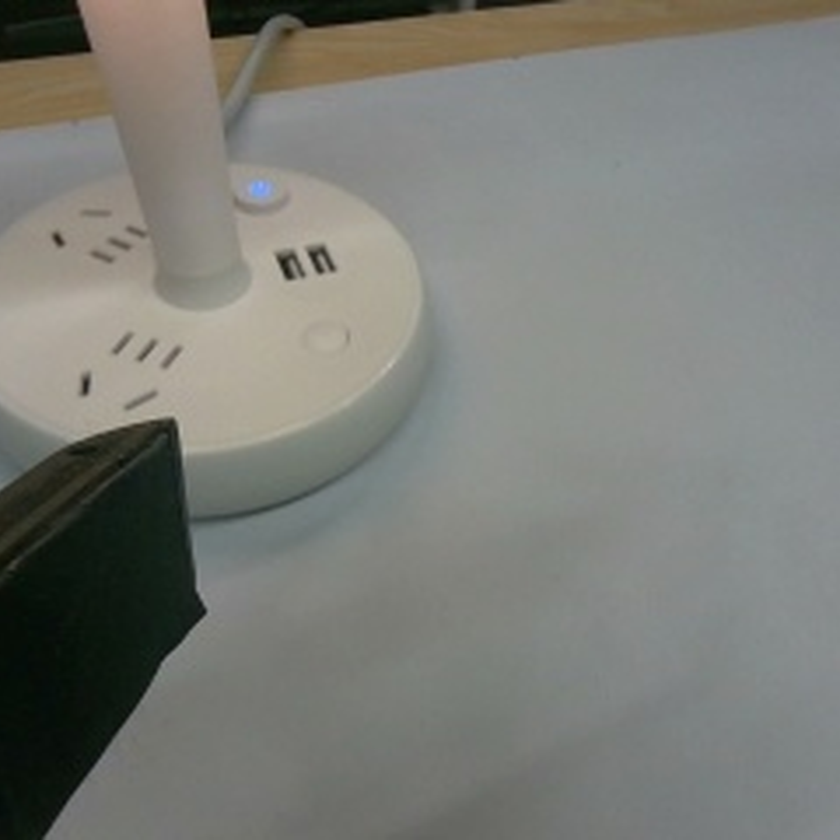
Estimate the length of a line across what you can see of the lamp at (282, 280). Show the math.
True size: about 11.2 cm
Edges: (44, 206), (429, 326)
Size in the image = sqrt((429 - 44)^2 + (326 - 206)^2) = 403 px
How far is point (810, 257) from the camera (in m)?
0.29
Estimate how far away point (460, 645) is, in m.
0.17
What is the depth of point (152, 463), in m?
0.08
